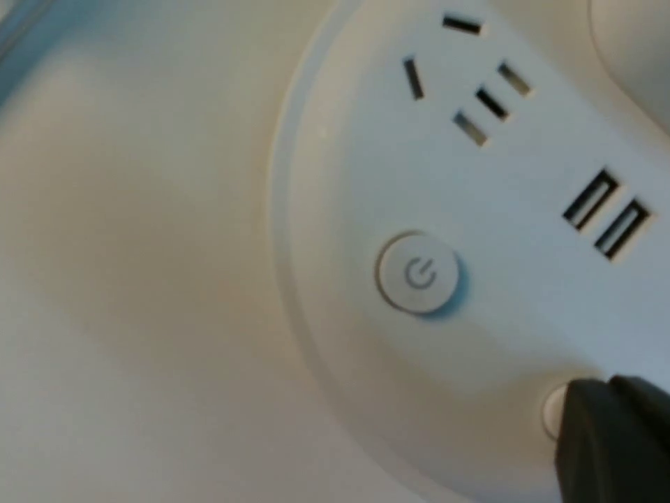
| camera depth of the spot at (x=192, y=421) (centimetres) | 14.5 |
| nearer the camera, the spot at (x=335, y=278) or the spot at (x=16, y=168) | spot at (x=335, y=278) |
| the spot at (x=423, y=314) z distance from camera (centimetres) | 11.8 |
| the spot at (x=423, y=314) to the spot at (x=407, y=130) dist (centimetres) | 3.5 |
